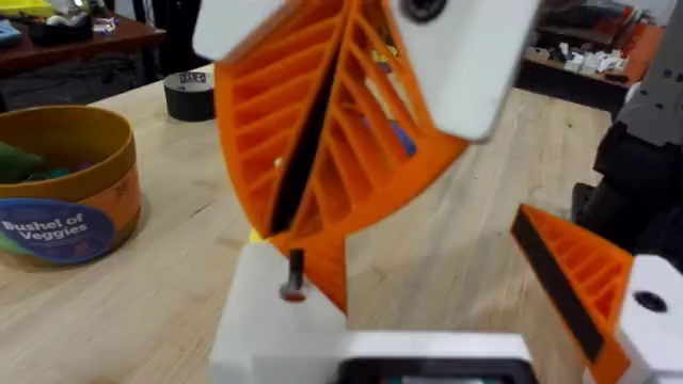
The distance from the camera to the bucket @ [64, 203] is 0.30 meters.
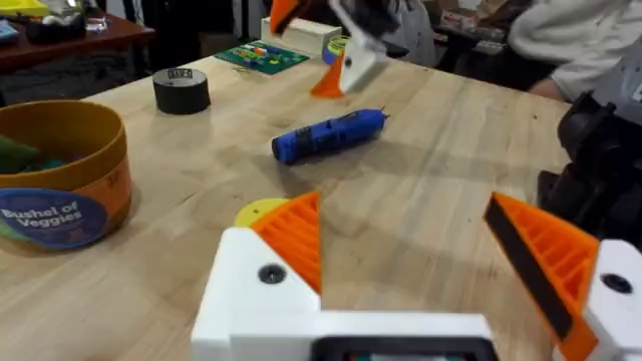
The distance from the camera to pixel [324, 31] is 0.92 meters.
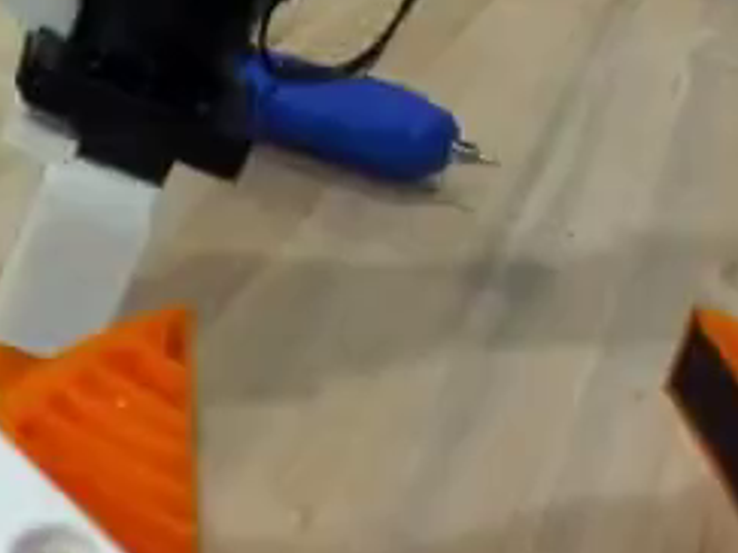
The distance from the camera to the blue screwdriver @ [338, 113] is 0.57 meters.
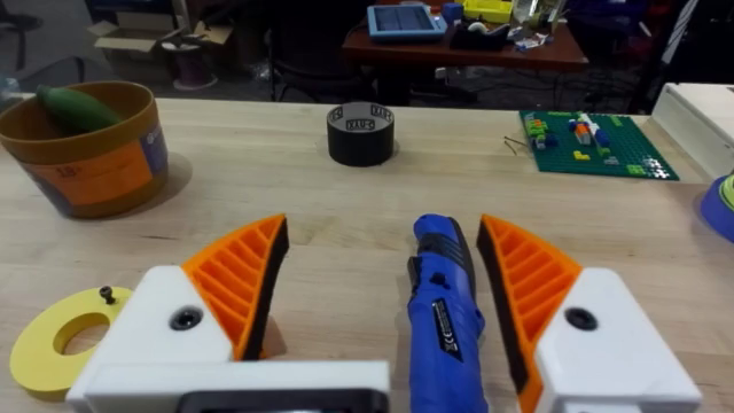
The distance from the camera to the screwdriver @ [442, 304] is 0.30 meters.
